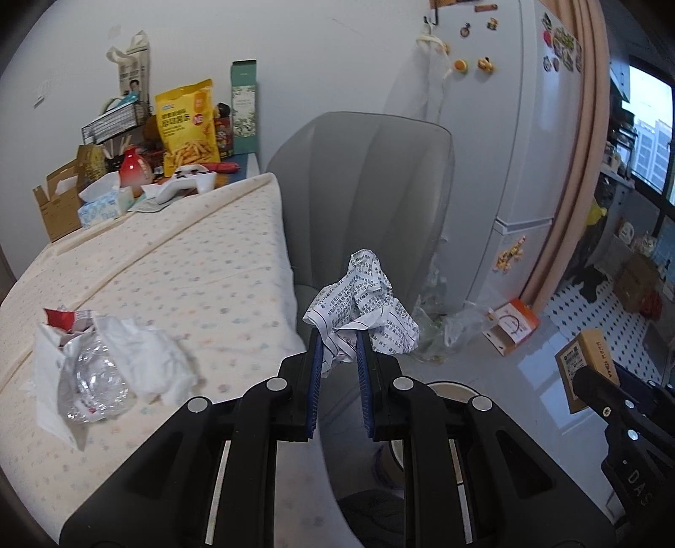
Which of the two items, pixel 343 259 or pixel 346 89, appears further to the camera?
pixel 346 89

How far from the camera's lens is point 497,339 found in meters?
1.037

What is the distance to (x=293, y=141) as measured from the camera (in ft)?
1.956

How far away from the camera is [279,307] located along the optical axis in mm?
253

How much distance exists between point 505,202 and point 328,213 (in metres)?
0.610

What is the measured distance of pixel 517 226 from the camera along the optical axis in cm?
77.9

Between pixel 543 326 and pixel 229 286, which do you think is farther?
pixel 543 326

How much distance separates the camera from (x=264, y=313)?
24.3 cm

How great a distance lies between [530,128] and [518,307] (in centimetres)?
89.7

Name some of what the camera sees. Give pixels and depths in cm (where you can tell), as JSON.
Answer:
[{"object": "crushed clear plastic wrapper", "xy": [95, 380]}, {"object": "grey chair", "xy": [367, 198], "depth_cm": 52.8}, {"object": "table", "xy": [190, 274], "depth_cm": 28.6}]

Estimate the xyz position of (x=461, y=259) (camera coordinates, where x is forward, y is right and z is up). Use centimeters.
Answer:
(101.0, 52.4, 4.5)

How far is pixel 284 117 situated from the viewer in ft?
2.794

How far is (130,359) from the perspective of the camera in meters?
0.148

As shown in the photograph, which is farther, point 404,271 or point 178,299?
point 404,271

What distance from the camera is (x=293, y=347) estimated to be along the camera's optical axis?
0.731ft

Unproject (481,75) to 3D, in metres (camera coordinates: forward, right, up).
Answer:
(0.606, 0.503, 0.680)

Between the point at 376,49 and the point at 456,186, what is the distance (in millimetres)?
662

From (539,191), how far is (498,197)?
0.663 feet
